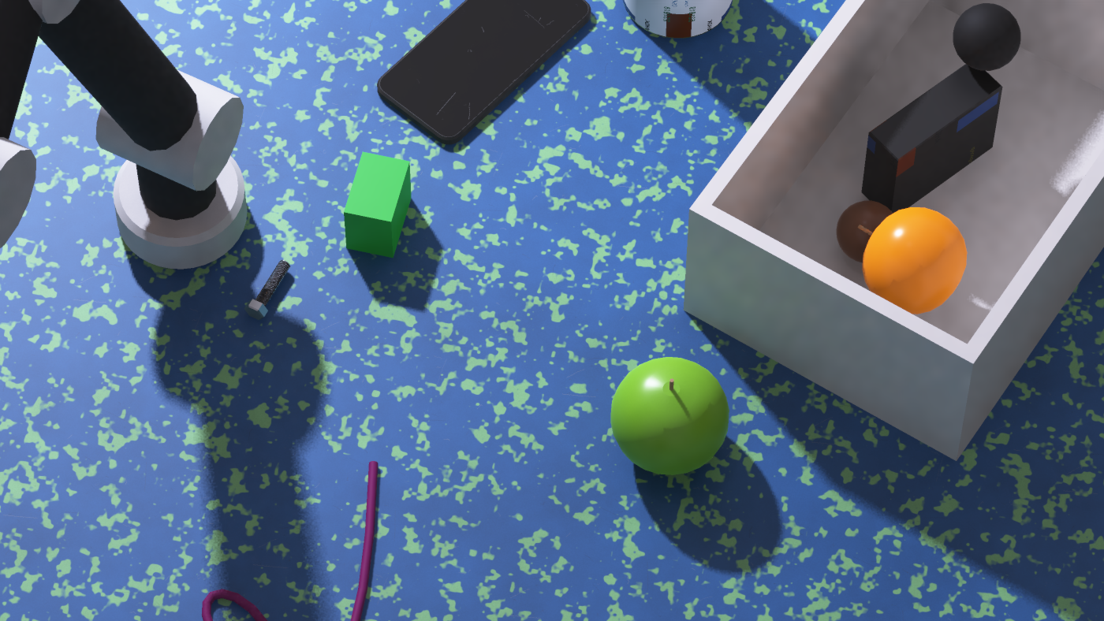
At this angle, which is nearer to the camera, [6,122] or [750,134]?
[6,122]

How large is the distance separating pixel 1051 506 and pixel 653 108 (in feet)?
1.249

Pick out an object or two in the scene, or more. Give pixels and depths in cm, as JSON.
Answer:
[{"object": "bolt", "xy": [266, 291], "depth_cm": 271.4}, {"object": "block", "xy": [378, 204], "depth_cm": 270.8}]

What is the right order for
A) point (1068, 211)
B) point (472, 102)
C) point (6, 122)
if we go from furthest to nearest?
point (472, 102)
point (1068, 211)
point (6, 122)

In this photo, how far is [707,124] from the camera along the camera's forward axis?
2792 mm

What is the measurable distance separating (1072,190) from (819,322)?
233 millimetres

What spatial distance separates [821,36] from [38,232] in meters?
0.516

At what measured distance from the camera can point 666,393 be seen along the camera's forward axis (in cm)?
261.1

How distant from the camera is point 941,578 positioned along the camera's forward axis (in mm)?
2622

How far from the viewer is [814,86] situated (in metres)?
2.694

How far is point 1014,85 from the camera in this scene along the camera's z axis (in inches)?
110.43

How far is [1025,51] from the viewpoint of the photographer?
281.9 cm

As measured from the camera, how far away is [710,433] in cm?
261.6

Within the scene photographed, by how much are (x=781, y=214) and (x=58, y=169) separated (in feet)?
1.533

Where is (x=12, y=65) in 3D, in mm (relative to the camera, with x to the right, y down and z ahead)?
(-288, -131, 2292)

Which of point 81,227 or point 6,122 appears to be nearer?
point 6,122

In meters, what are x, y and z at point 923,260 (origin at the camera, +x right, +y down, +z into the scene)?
(0.229, -0.031, 2.648)

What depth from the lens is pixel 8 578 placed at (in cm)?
262.0
